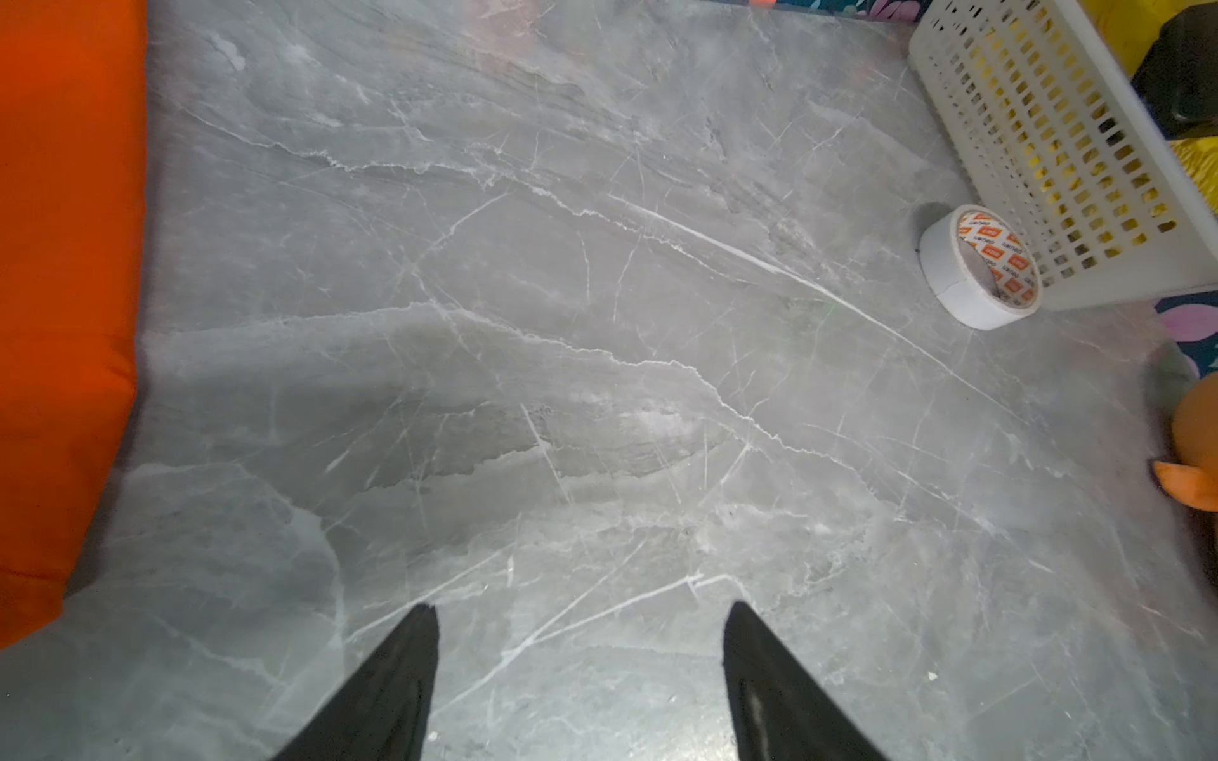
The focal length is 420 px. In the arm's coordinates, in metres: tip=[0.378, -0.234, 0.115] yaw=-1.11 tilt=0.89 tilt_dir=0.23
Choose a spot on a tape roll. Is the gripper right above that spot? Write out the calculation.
Tape roll: pixel (970, 236)
Going straight down, the gripper lands at: (517, 603)
Gap right in the picture ≈ 0.364 m
Gap up in the picture ≈ 0.250 m
Picture right, in the arm's axes = (cos(yaw), sin(yaw)) = (cos(-1.11), sin(-1.11)) = (0.445, -0.896)
Picture up, in the arm's axes = (-sin(yaw), cos(yaw)) = (0.896, 0.445)
Move = gap right × picture right + gap up × picture up = 0.364 × (0.445, -0.896) + 0.250 × (0.896, 0.445) = (0.386, -0.215) m
Goal = tip + move = (0.378, -0.234) + (0.386, -0.215) = (0.764, -0.449) m
Distance to move = √(0.386² + (-0.215)²) = 0.442 m
Lined up (within 0.02 m)? 0.442 ≥ 0.02, so no
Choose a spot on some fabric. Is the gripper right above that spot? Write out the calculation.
Fabric: pixel (86, 318)
Going straight down, the gripper lands at: (517, 603)
Gap right in the picture ≈ -0.167 m
Gap up in the picture ≈ 0.095 m
Picture right, in the arm's axes = (cos(yaw), sin(yaw)) = (cos(-1.11), sin(-1.11)) = (0.445, -0.896)
Picture up, in the arm's axes = (-sin(yaw), cos(yaw)) = (0.896, 0.445)
Move = gap right × picture right + gap up × picture up = -0.167 × (0.445, -0.896) + 0.095 × (0.896, 0.445) = (0.011, 0.192) m
Goal = tip + move = (0.378, -0.234) + (0.011, 0.192) = (0.389, -0.042) m
Distance to move = √(0.011² + 0.192²) = 0.192 m
Lined up (within 0.02 m)? 0.192 ≥ 0.02, so no
